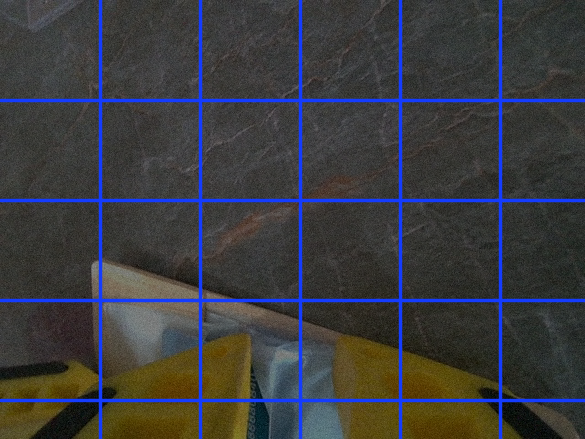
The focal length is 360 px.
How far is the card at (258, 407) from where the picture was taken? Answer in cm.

10.0

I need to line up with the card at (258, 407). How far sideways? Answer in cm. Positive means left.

1.1

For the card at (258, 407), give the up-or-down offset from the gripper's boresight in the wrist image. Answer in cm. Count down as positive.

2.0

